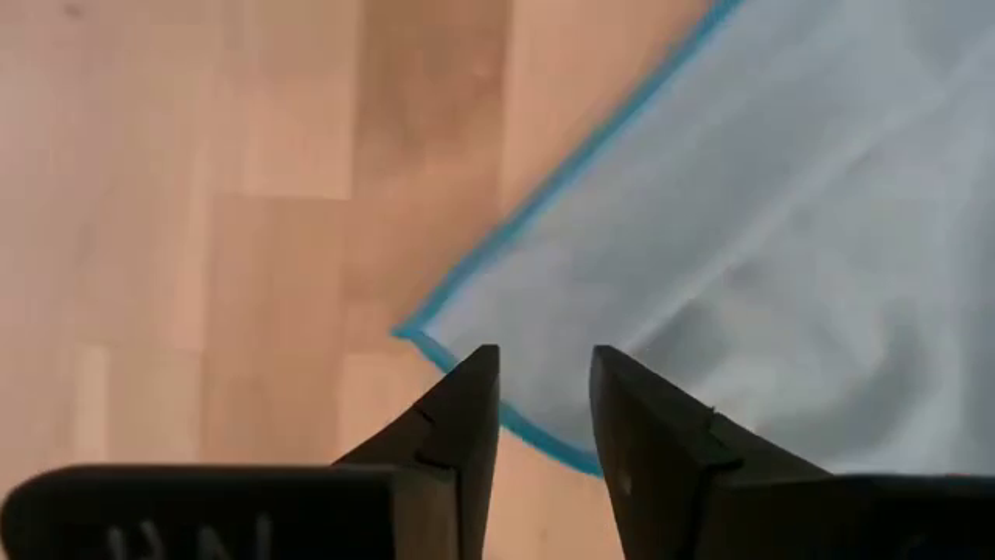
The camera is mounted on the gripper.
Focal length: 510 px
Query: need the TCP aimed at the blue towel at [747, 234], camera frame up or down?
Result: up
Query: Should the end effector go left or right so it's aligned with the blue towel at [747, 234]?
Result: right
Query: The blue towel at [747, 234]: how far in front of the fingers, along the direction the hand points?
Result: 1.7 inches
